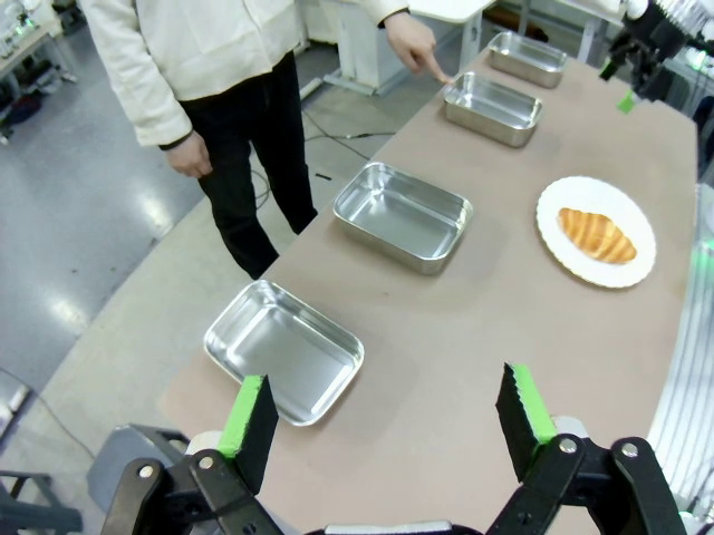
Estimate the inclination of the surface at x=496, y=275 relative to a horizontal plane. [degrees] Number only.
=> 0
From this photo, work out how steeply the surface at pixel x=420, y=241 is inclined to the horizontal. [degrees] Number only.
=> 3
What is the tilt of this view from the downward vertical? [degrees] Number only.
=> 31
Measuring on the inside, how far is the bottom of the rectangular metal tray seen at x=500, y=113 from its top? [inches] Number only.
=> 1.9
